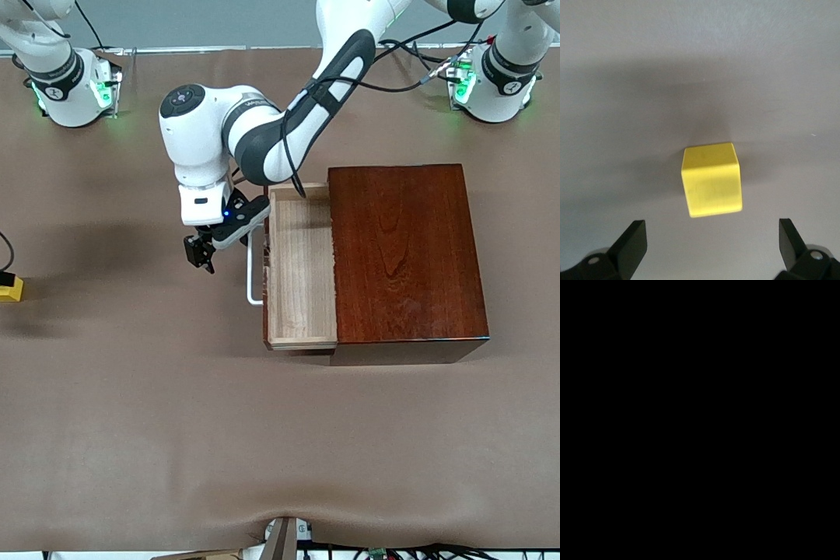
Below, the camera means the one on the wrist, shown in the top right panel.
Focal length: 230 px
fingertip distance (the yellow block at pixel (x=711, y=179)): 37 mm
